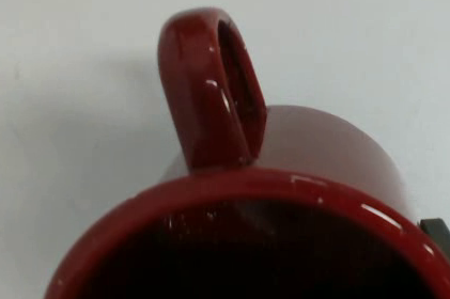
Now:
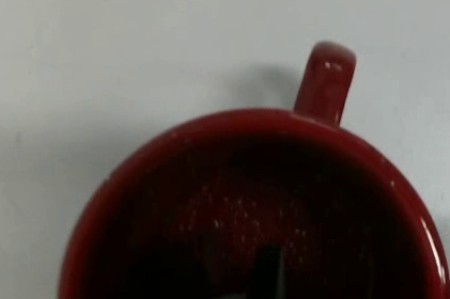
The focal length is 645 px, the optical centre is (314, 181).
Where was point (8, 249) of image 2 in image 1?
[15, 175]
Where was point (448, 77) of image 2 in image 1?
out of view
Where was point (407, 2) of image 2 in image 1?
out of view
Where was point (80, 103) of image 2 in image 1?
[71, 36]
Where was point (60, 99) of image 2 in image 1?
[52, 34]
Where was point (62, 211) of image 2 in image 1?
[62, 139]
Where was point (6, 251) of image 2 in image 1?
[15, 177]
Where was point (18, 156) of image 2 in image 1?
[18, 89]
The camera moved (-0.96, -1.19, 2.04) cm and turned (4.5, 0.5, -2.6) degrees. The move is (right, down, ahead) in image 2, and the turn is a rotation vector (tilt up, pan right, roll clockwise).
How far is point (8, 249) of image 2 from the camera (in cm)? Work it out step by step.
Match in image 1: (15, 175)
Lens distortion: small
Without the rotation = (15, 175) rotated by (-4.5, -0.5, 2.6) degrees = (7, 212)
Parallax in y = 212 - 249 = -37 px
Pixels from centre = 212 - 181 = 31 px
Depth = (focal length · move down - pixels from centre · move ahead) / parallax = (645 · (-1.19) - 31 · 2.04) / (-37) = (-767.55 - 63.24) / (-37) = -830.79 / (-37) = 22.5 cm
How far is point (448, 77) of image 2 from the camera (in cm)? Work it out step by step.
Match in image 1: out of view, so can't triangulate
Depth by eye ≈ 24.2 cm
